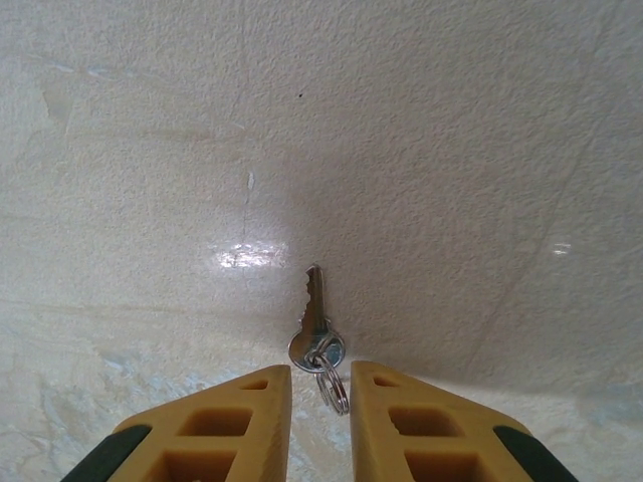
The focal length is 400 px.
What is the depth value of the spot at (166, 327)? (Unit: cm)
11.3 centimetres
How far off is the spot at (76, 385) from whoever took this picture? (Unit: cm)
13.8 centimetres
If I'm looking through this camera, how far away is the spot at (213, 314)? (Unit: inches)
4.2 inches
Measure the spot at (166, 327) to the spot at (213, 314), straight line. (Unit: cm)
1.8 centimetres
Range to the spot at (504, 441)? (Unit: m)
0.060 metres
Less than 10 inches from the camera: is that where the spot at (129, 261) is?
Yes
